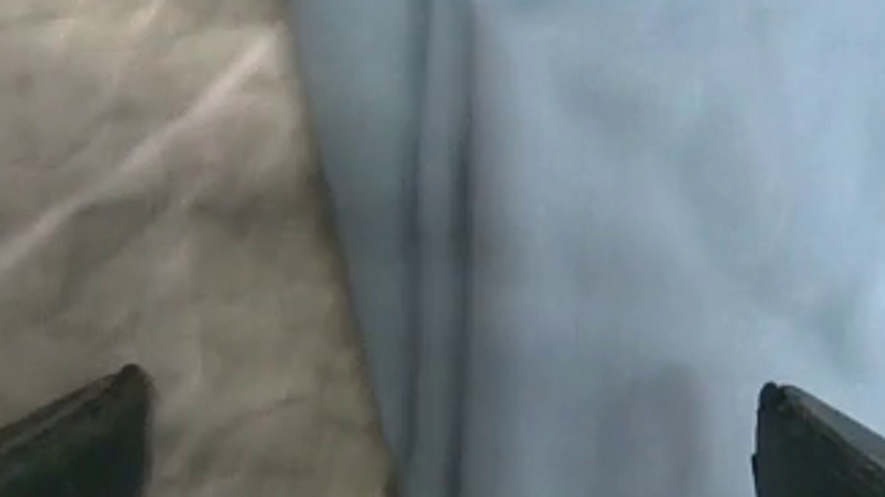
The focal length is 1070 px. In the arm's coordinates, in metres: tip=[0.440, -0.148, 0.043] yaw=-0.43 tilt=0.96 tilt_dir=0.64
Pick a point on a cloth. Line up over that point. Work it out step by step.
Cloth: pixel (821, 4)
Spot straight below the gripper: (363, 375)
Offset right in the picture ≈ 0.071 m
Offset up in the picture ≈ 0.061 m
Picture right, in the arm's axes = (cos(yaw), sin(yaw)) = (cos(-0.43), sin(-0.43)) = (0.909, -0.417)
Picture up, in the arm's axes = (-sin(yaw), cos(yaw)) = (0.417, 0.909)
Move = offset right × picture right + offset up × picture up = 0.071 × (0.909, -0.417) + 0.061 × (0.417, 0.909) = (0.090, 0.026) m
Goal = tip + move = (0.440, -0.148) + (0.090, 0.026) = (0.530, -0.122) m
Distance to move = √(0.090² + 0.026²) = 0.094 m
Lined up already (within 0.02 m)? 0.094 ≥ 0.02, so no
